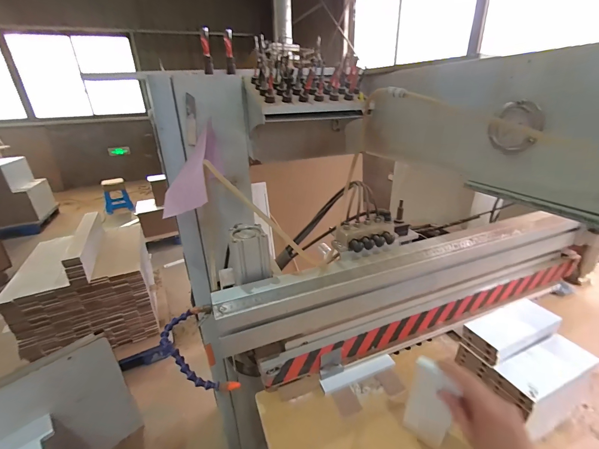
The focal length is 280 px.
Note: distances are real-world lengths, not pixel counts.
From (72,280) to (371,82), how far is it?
163.3 cm

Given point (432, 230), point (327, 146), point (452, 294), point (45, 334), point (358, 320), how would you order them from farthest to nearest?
point (45, 334) > point (432, 230) > point (327, 146) > point (452, 294) > point (358, 320)

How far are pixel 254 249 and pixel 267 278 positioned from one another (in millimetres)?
62

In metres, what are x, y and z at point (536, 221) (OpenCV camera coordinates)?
(0.578, -0.007, 0.690)

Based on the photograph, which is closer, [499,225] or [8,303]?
[499,225]

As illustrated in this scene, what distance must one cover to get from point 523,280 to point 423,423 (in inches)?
20.57

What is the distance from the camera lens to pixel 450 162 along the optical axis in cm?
79.6

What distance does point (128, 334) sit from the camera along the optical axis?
5.704ft

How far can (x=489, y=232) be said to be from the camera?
2.133ft

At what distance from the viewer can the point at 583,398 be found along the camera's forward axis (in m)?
0.53

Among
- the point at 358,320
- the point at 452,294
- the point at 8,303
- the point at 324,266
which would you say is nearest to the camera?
the point at 324,266

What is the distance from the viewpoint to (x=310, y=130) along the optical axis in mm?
734

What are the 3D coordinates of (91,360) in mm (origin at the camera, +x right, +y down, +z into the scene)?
(-529, 347, 719)

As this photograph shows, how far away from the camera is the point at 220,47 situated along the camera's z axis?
0.63m

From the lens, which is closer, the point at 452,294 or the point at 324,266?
the point at 324,266

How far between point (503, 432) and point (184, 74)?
76.0cm

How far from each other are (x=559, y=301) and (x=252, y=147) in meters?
0.92

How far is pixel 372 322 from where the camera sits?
0.59 m

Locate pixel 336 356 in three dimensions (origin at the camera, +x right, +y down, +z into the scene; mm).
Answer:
(76, 276, 591)

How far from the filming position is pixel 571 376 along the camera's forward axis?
414mm

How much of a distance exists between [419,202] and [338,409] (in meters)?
0.84

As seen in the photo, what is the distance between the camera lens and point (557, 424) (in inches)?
19.19

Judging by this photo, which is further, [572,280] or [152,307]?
[152,307]
